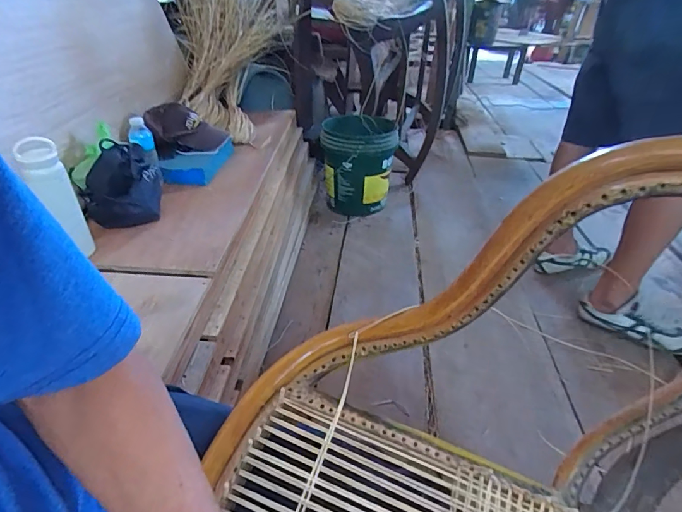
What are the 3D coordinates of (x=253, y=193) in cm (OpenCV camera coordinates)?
(-23.9, -17.0, 110.3)

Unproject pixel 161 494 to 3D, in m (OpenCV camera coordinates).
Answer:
(-0.118, 0.157, 0.265)

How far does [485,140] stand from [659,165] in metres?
2.504

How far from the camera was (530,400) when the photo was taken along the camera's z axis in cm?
94.1

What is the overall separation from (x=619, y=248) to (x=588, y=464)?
0.763 metres

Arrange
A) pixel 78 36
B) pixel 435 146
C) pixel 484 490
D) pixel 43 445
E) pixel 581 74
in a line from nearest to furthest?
pixel 43 445 → pixel 484 490 → pixel 78 36 → pixel 581 74 → pixel 435 146

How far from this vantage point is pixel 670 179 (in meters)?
0.327

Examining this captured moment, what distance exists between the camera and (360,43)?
5.004 ft

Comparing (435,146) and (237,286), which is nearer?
(237,286)

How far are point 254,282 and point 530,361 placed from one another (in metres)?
0.717

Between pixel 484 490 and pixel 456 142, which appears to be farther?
pixel 456 142

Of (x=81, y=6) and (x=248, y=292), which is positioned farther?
(x=81, y=6)

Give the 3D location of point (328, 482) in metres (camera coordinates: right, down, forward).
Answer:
(-0.014, 0.242, 0.434)

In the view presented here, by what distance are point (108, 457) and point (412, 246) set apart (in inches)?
50.63

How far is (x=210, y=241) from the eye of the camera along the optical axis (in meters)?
0.906

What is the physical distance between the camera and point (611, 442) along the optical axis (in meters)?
0.471

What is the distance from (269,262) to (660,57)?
1.091m

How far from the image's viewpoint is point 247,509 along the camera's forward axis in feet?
1.302

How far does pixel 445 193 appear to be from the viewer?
6.065 ft

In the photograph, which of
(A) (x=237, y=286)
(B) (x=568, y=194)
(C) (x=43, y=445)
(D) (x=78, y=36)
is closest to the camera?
(C) (x=43, y=445)

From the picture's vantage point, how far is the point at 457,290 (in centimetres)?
44.9

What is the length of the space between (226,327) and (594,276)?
3.800 ft

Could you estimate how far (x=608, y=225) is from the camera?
156.9cm
